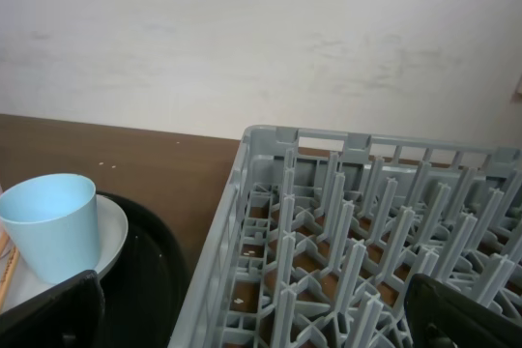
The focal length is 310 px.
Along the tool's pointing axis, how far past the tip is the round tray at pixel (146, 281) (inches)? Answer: In the pointing direction, the distance still to close between the jaws and the round tray at pixel (146, 281) is 6.5 inches.
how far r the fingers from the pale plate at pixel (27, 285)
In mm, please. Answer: From the end effector fingertips to the pale plate at pixel (27, 285) it is 300 millimetres.
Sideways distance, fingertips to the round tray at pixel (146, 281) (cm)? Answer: To be in line with the round tray at pixel (146, 281), the fingertips should slide 10.3 centimetres to the left.
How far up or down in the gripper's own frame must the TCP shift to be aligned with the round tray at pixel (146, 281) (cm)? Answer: The up/down move of the end effector in its own frame that lines it up with the round tray at pixel (146, 281) is 15.5 centimetres down.
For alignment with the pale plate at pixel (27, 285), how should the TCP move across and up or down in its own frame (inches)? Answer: The in-plane displacement from the gripper axis to the pale plate at pixel (27, 285) amounts to 8.3 inches to the left and 5.9 inches down.
